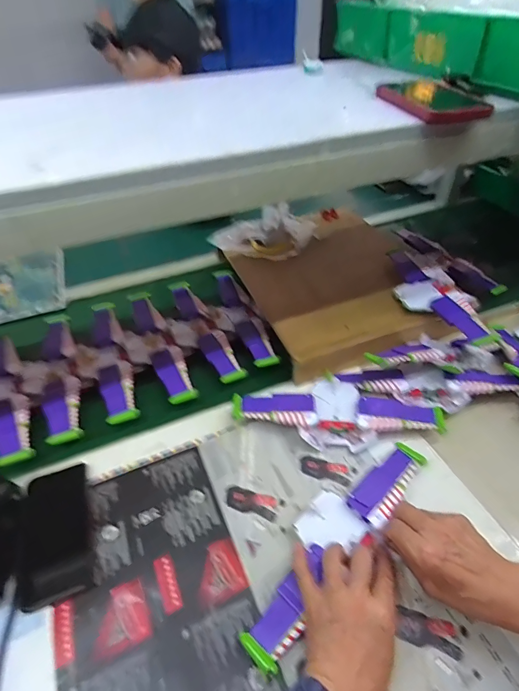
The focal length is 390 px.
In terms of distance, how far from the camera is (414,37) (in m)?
0.584

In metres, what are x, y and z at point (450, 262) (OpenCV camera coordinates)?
(0.408, -0.177, 0.825)

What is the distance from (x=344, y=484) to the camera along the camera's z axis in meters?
0.500

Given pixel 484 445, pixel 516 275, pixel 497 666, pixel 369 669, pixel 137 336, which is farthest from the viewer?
pixel 516 275

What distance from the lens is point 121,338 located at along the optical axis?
68.4 centimetres

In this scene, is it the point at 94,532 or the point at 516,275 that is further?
the point at 516,275

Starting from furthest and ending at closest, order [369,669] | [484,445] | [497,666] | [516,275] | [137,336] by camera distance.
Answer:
[516,275] > [137,336] > [484,445] > [497,666] > [369,669]

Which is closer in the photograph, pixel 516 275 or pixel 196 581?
pixel 196 581

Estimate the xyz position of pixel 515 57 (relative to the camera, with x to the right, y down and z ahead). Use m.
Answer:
(0.362, -0.408, 0.546)

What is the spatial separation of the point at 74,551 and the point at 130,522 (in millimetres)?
65

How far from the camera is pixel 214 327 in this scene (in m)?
0.703

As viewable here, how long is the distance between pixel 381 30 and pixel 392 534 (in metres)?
0.756

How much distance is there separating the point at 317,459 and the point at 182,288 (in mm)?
447

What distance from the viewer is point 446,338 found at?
658 millimetres

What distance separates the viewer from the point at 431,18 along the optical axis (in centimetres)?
54.4

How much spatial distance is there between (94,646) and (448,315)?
2.016 feet

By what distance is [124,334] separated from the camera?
68.9 cm

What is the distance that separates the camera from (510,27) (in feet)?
1.806

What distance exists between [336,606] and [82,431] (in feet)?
1.292

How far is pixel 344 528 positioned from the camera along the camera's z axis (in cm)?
44.2

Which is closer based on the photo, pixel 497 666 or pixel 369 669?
pixel 369 669

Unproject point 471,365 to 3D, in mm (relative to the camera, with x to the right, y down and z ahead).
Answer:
(330, 31, 599)

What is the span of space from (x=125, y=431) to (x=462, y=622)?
1.506 feet
